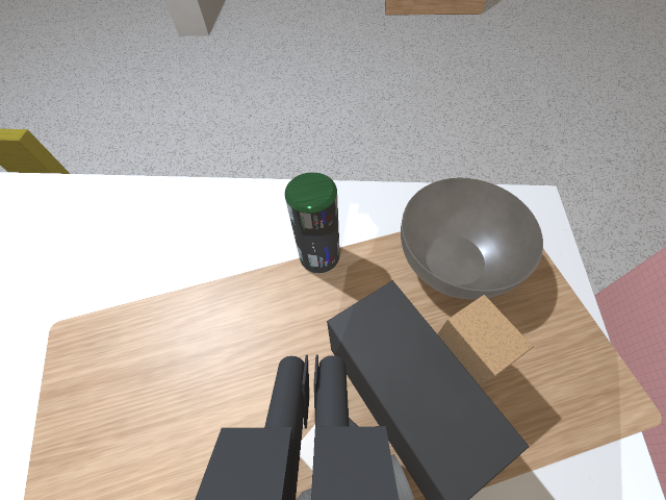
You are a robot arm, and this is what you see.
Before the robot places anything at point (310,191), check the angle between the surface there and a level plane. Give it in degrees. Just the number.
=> 0
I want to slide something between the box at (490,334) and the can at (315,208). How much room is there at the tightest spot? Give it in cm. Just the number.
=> 14.9
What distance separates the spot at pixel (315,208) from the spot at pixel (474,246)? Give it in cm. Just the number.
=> 23.7
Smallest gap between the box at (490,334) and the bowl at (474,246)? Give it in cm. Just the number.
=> 2.2
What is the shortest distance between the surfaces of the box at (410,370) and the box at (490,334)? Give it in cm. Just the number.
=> 1.1
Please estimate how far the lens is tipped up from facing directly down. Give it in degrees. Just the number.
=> 31
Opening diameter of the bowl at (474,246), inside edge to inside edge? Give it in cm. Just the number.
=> 15.1
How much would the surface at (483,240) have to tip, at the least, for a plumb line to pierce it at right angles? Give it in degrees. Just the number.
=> 37
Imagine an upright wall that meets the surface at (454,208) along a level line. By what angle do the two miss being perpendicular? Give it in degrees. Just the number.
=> 54
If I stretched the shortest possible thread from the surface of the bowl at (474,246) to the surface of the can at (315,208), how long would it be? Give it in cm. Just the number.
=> 7.2
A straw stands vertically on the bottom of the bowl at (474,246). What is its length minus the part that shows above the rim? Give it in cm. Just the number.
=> 6.8
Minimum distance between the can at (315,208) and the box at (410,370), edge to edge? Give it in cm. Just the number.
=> 8.6
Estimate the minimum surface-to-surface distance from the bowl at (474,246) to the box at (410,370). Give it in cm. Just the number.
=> 4.5
